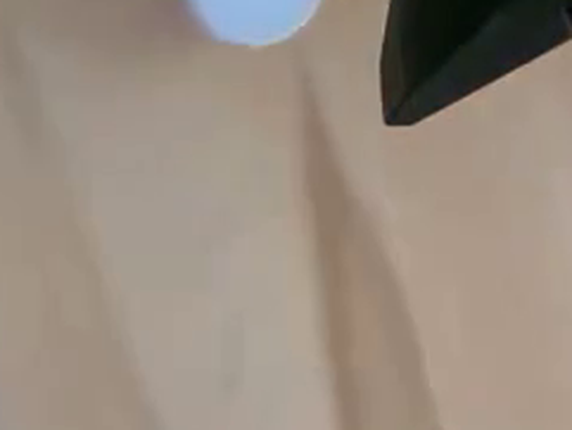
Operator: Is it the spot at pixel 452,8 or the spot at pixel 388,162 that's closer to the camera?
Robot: the spot at pixel 452,8
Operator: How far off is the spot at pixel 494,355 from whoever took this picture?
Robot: 25 centimeters
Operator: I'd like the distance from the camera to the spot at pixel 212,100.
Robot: 22 centimeters
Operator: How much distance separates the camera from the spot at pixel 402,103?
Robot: 10 centimeters
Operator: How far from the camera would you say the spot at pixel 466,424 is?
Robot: 25 centimeters
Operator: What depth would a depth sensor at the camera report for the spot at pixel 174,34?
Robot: 22 centimeters
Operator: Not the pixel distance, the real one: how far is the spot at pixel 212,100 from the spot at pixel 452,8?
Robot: 15 centimeters
